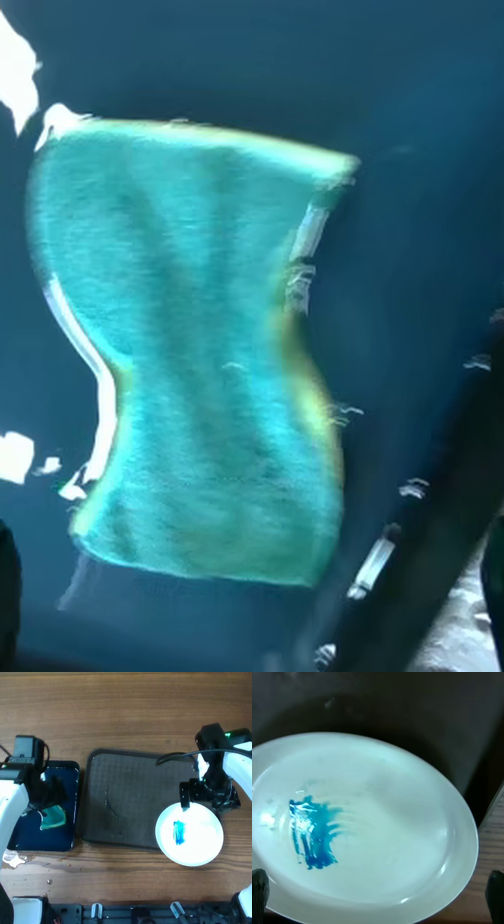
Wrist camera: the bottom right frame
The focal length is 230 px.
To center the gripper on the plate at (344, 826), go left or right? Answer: Left.
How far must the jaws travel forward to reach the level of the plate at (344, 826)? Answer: Roughly 68 millimetres.
